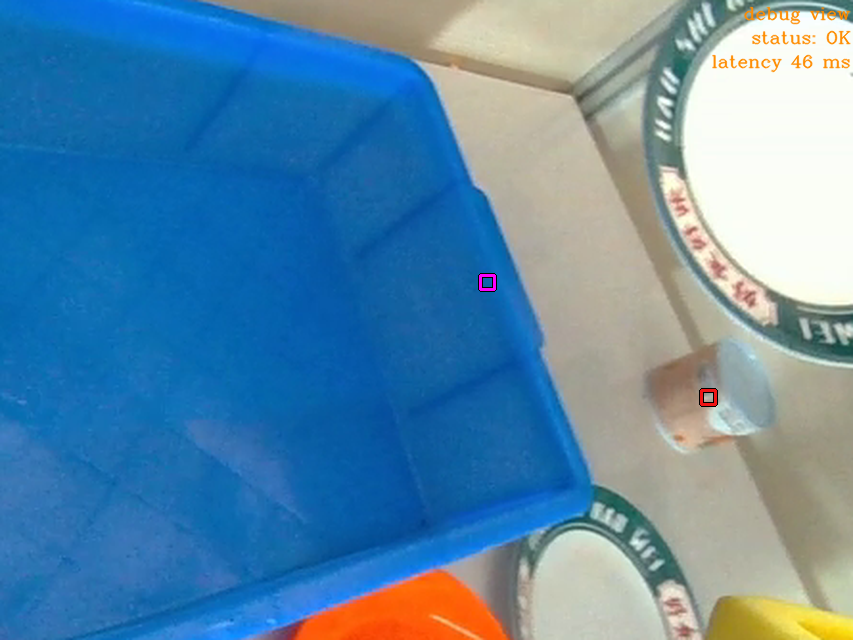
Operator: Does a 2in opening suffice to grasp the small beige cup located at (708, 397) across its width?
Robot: no
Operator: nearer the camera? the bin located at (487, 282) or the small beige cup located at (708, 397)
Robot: The bin is nearer the lens.
